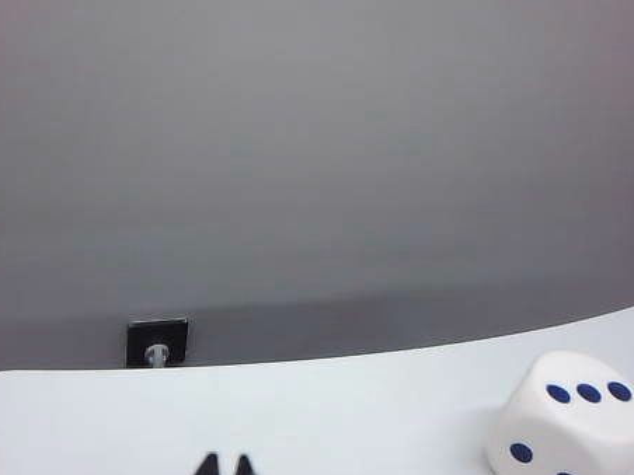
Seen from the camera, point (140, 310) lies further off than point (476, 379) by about 35.2 centimetres.
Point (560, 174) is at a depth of 98.3 centimetres.
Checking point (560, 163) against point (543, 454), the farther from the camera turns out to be point (560, 163).
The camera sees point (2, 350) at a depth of 87.3 centimetres.
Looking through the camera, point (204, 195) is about 81.8 centimetres away.
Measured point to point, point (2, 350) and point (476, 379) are 65.8 centimetres apart.
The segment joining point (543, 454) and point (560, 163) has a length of 63.4 centimetres.
